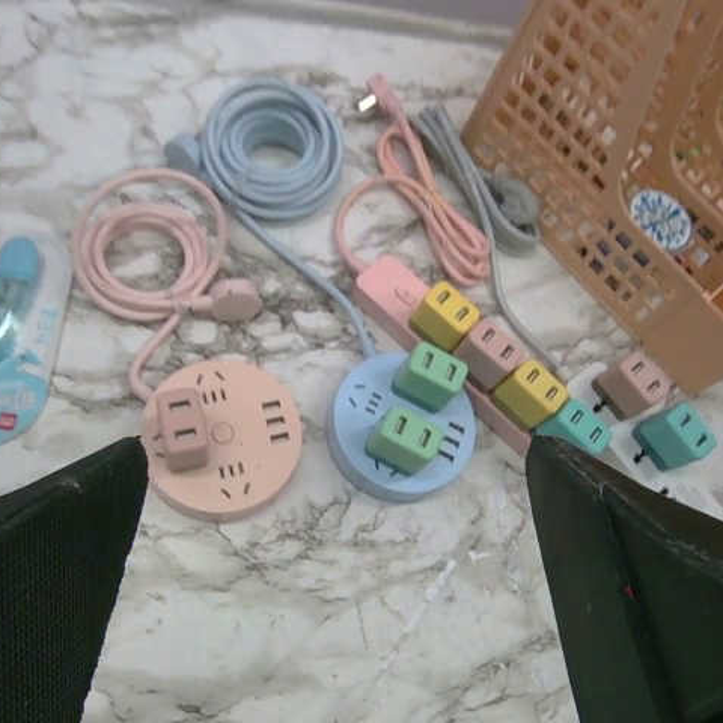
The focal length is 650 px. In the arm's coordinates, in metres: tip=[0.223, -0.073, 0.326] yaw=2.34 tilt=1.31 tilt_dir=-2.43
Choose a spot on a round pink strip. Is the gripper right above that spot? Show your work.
Round pink strip: at (243, 482)
Going straight down, the gripper lands at: (242, 590)
Error right in the picture ~ -0.006 m
Error up in the picture ~ 0.064 m
Picture right, in the arm's axes = (cos(yaw), sin(yaw)) = (cos(2.34), sin(2.34)) = (-0.696, 0.718)
Picture up, in the arm's axes = (-sin(yaw), cos(yaw)) = (-0.718, -0.696)
Move = error right * picture right + error up * picture up = -0.006 * (-0.696, 0.718) + 0.064 * (-0.718, -0.696) = (-0.042, -0.049) m
Target = tip + move = (0.223, -0.073) + (-0.042, -0.049) = (0.181, -0.122) m
Length of the move = sqrt((-0.042)**2 + (-0.049)**2) = 0.065 m
Lined up (within 0.02 m)? 0.065 >= 0.02, so no
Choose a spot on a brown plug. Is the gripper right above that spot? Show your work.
Brown plug: at (181, 425)
Going straight down, the gripper lands at: (242, 590)
Error right in the picture ~ -0.047 m
Error up in the picture ~ 0.085 m
Picture right, in the arm's axes = (cos(yaw), sin(yaw)) = (cos(2.34), sin(2.34)) = (-0.696, 0.718)
Picture up, in the arm's axes = (-sin(yaw), cos(yaw)) = (-0.718, -0.696)
Move = error right * picture right + error up * picture up = -0.047 * (-0.696, 0.718) + 0.085 * (-0.718, -0.696) = (-0.028, -0.093) m
Target = tip + move = (0.223, -0.073) + (-0.028, -0.093) = (0.195, -0.166) m
Length of the move = sqrt((-0.028)**2 + (-0.093)**2) = 0.097 m
Lined up (within 0.02 m)? 0.097 >= 0.02, so no
